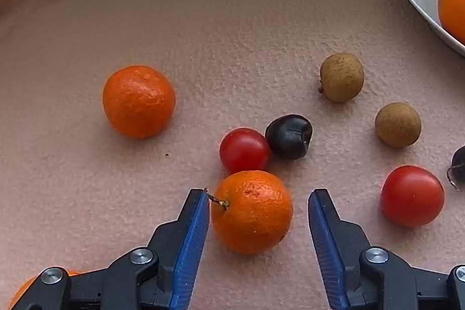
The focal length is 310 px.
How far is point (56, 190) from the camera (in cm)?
14.3
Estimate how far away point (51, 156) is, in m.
0.154
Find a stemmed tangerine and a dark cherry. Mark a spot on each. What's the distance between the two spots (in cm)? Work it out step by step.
Stemmed tangerine: at (253, 211), depth: about 12.0 cm
Dark cherry: at (289, 136), depth: about 15.3 cm
Difference across the image: about 3.3 cm
Depth difference = 15.3 - 12.0 = 3.3 cm
Straight-line distance = sqrt(difference across the image^2 + depth difference^2) = sqrt(3.3^2 + 3.3^2) = 4.7 cm
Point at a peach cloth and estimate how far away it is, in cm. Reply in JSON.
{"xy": [15, 186], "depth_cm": 14.0}
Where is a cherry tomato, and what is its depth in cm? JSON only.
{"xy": [244, 150], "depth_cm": 14.7}
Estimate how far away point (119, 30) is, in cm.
20.8
